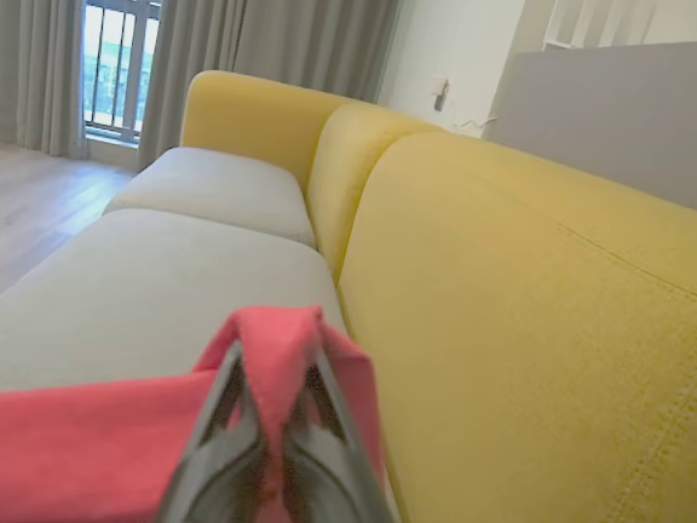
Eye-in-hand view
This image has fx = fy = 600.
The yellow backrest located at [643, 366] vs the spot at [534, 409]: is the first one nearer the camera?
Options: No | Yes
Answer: Yes
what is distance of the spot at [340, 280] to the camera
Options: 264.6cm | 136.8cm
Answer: 136.8cm
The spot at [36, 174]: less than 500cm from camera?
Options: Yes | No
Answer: Yes
